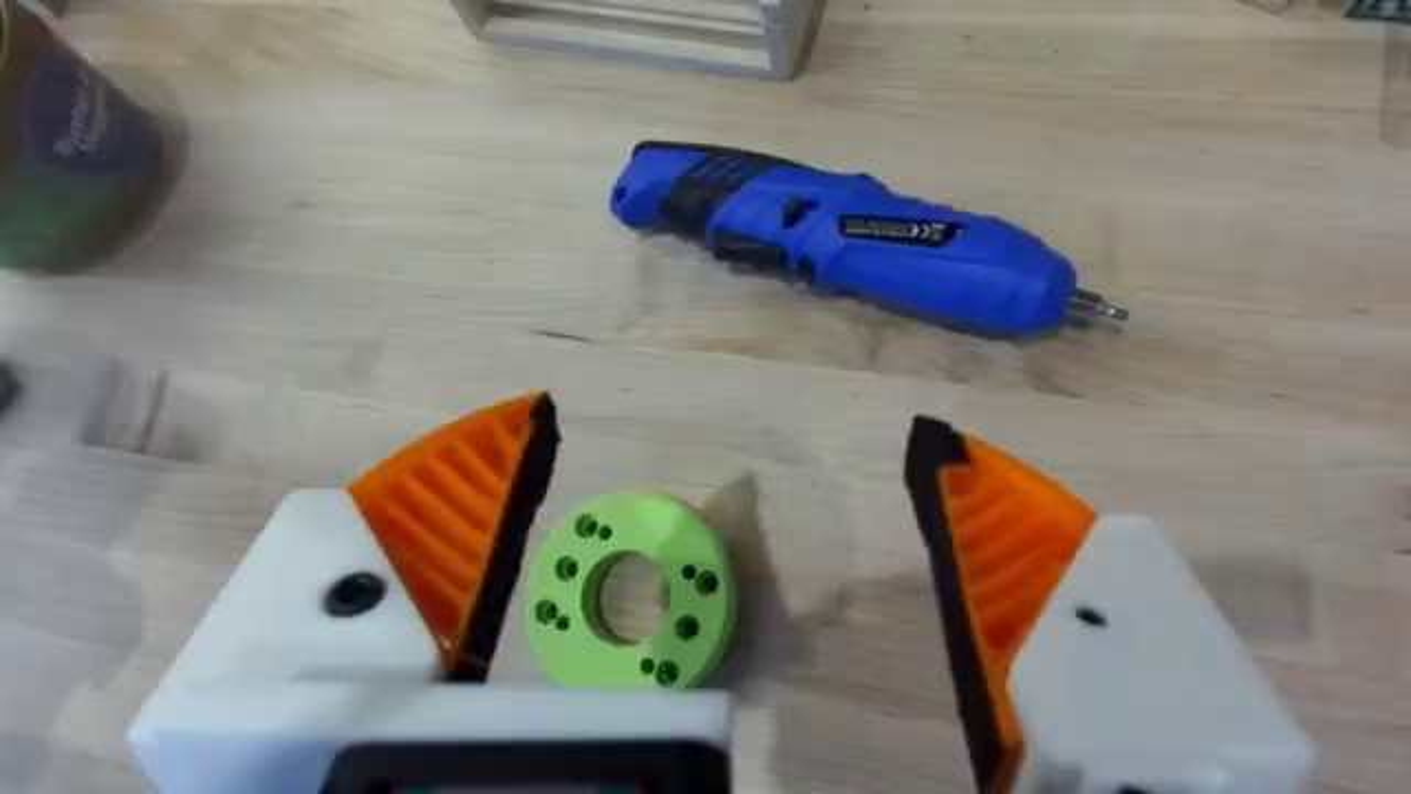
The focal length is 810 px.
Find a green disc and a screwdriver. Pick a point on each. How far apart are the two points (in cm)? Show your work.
Green disc: at (625, 526), depth ≈ 33.7 cm
Screwdriver: at (805, 223), depth ≈ 33.9 cm
Difference in the image plane ≈ 14.7 cm
Depth difference = 33.9 − 33.7 = 0.2 cm
Total distance = √(difference in the image plane² + depth difference²) = √(14.7² + 0.2²) = 14.7 cm
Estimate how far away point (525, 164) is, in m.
0.420
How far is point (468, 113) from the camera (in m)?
0.436
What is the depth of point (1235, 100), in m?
0.360
